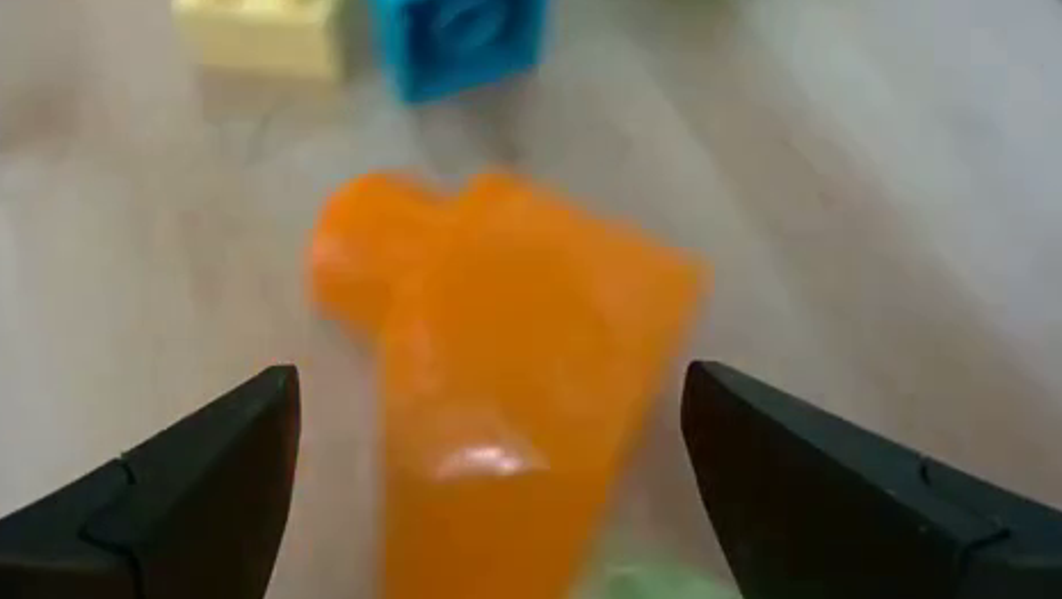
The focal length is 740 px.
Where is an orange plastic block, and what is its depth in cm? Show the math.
Position in the image: (521, 302)
Endpoints: (384, 542), (543, 190)
Apparent size = √((543 - 384)² + (542 - 190)²) = 386 px
Real size ≈ 5.5 cm
Depth = focal length × real size / apparent size = 740 × 5.5 / 386 = 10.5 cm
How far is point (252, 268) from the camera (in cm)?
14.2
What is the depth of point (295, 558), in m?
0.121
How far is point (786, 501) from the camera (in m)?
0.080
